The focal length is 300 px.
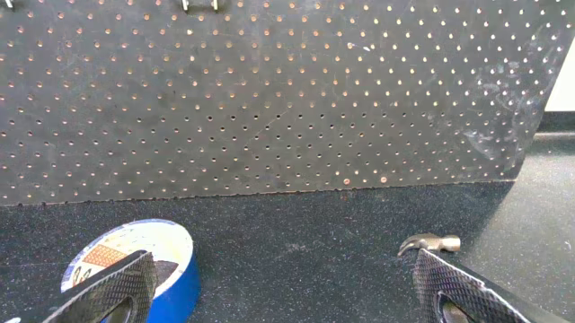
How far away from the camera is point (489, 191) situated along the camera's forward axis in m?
0.399

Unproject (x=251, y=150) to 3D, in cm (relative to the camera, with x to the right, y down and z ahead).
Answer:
(-4.2, -1.7, 35.7)

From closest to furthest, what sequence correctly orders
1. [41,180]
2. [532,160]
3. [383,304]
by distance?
[383,304], [41,180], [532,160]

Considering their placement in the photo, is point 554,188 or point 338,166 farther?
point 554,188

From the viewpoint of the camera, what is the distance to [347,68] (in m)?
0.324

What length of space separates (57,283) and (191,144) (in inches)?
7.21

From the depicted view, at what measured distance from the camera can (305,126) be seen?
35.0cm

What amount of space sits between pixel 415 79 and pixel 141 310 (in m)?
0.346

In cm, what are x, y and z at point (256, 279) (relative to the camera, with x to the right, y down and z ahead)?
(-2.7, 10.6, 27.1)

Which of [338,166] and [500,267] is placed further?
[338,166]

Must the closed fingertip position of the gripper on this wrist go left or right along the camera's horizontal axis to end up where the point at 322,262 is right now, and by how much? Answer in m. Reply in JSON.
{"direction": "right", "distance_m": 0.036}

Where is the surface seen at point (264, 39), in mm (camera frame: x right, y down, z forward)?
(-22, -128, 302)

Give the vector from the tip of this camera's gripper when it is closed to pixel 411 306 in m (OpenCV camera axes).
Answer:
(0.106, 0.090, 0.149)

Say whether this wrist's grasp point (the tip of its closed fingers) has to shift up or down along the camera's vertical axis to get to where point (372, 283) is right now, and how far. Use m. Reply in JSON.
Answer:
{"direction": "down", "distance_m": 0.078}

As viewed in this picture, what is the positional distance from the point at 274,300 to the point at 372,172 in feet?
0.700

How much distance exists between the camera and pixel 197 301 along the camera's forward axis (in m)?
0.250

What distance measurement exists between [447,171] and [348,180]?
5.55 inches

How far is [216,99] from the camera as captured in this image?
325mm

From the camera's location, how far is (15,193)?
0.351 metres

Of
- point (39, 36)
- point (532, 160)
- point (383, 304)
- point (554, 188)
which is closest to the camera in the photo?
point (383, 304)

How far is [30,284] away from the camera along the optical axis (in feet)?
0.864

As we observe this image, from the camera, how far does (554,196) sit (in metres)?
0.393

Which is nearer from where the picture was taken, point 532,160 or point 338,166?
point 338,166

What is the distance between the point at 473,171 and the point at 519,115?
9.0 centimetres

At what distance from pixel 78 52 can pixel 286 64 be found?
208mm

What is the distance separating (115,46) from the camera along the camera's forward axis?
0.291 metres

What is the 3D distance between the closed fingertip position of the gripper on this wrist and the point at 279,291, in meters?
0.181
